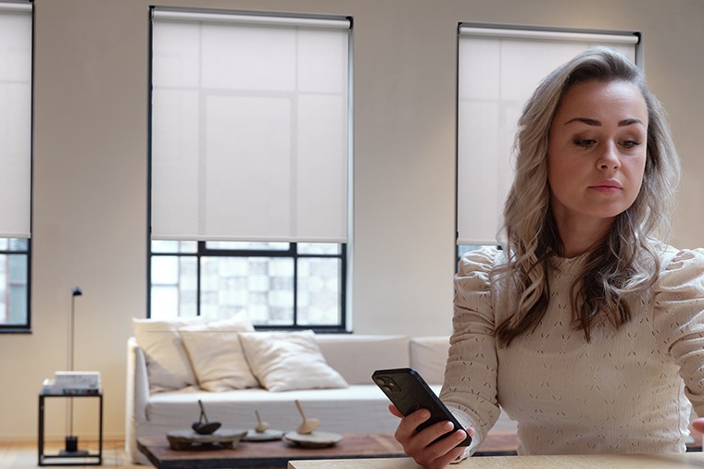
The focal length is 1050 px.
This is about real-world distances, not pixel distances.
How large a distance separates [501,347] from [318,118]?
5.76 m

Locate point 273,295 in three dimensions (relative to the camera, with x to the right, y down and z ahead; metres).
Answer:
(-0.56, 0.44, 7.47)

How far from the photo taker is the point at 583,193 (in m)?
1.73

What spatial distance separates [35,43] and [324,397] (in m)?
3.09

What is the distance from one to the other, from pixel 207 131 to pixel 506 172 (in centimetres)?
220

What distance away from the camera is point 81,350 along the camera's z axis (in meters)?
7.03

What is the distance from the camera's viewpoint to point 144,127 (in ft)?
23.6

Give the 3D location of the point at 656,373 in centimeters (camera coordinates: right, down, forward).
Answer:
(51, 23, 173)

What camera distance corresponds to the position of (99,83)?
715cm

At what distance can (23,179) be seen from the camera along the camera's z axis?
280 inches

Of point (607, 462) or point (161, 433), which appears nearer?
point (607, 462)

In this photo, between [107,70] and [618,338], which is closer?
[618,338]

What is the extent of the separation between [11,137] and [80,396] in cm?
198

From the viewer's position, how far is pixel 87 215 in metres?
7.09

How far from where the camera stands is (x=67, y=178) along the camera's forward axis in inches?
279

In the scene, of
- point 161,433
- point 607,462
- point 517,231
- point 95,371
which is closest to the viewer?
point 607,462

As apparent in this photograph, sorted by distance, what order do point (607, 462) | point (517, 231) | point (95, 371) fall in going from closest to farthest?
point (607, 462) → point (517, 231) → point (95, 371)

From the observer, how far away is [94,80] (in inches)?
281

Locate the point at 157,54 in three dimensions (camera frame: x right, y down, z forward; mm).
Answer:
(-1342, -1242, 7288)

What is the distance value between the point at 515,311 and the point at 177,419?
4.37 m

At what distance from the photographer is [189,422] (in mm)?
5921

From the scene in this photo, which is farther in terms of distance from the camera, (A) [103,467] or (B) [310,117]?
(B) [310,117]

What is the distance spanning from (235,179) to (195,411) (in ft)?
6.47
